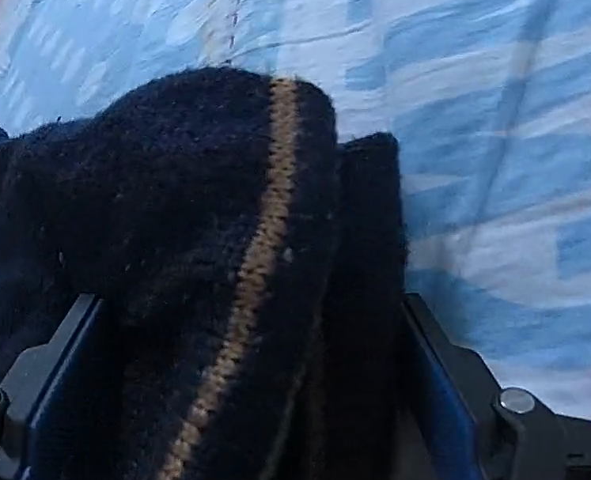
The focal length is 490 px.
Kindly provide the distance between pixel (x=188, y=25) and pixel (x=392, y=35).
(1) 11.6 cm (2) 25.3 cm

(1)

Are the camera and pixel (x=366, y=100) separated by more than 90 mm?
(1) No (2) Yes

(2)

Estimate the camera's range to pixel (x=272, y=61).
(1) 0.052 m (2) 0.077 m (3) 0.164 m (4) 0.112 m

(3)

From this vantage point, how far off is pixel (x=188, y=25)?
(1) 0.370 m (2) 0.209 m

(2)

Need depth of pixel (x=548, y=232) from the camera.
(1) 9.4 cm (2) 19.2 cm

(1)

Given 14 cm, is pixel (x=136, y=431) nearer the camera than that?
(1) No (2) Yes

(2)

